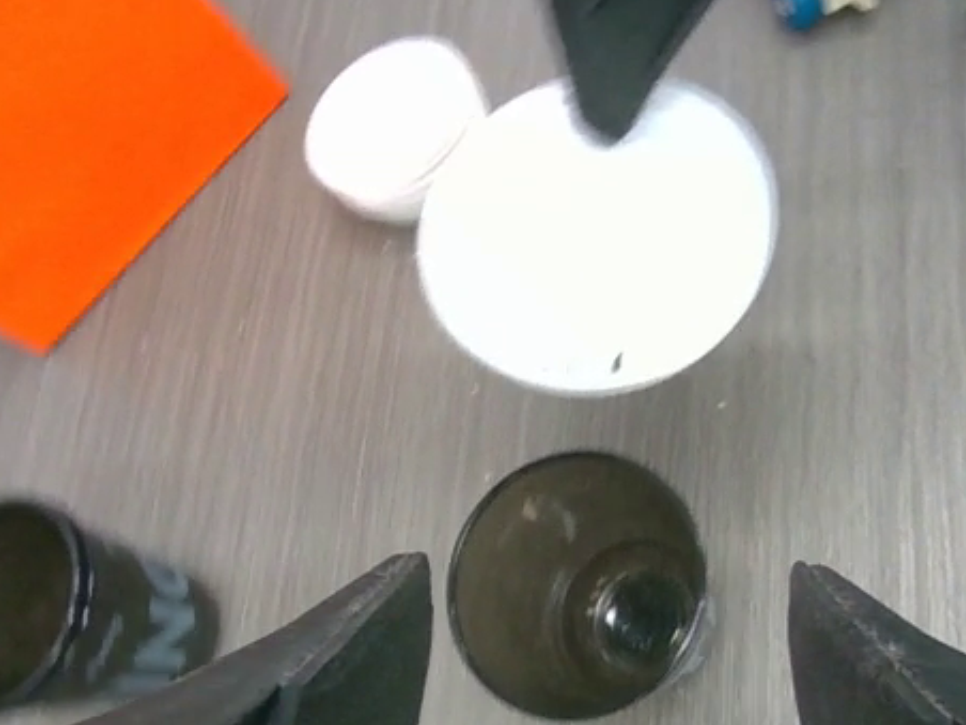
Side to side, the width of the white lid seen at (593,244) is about 9.2 cm.
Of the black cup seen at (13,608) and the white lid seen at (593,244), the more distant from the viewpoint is the black cup.
